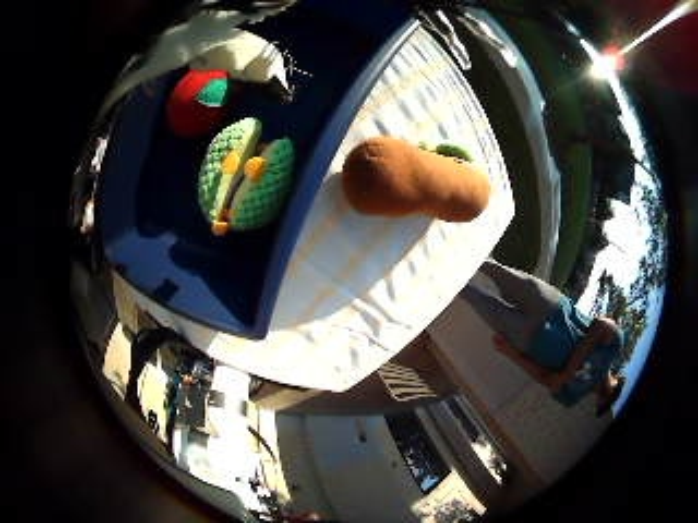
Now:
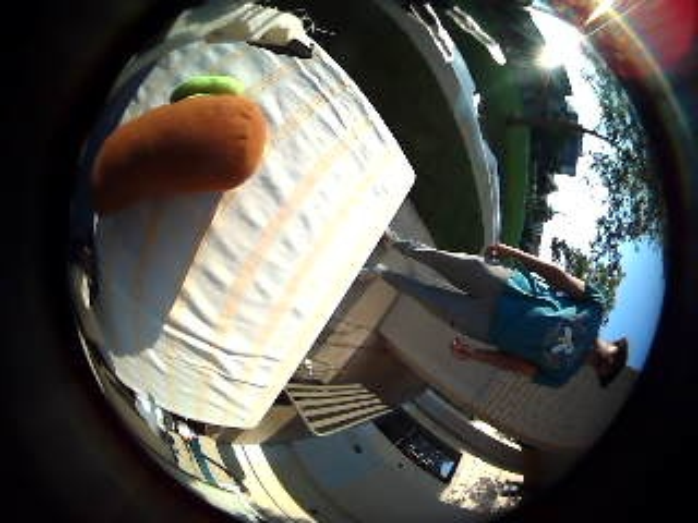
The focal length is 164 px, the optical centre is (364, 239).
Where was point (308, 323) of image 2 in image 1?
[440, 305]
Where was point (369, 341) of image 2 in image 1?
[415, 337]
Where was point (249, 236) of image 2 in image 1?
[440, 244]
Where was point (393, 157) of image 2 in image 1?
[507, 200]
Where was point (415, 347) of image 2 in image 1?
[457, 351]
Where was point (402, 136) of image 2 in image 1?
hidden
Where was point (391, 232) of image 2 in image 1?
hidden
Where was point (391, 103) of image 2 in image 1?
hidden
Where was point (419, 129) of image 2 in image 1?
hidden
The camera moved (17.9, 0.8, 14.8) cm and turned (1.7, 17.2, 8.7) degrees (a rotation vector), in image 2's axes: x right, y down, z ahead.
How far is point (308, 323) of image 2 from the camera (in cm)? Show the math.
Match in image 1: (440, 305)
Lens distortion: too large to triangulate
Depth ≈ 23.6 cm
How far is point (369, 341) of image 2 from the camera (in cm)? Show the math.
Match in image 1: (415, 337)
Lens distortion: too large to triangulate
Depth ≈ 156.8 cm
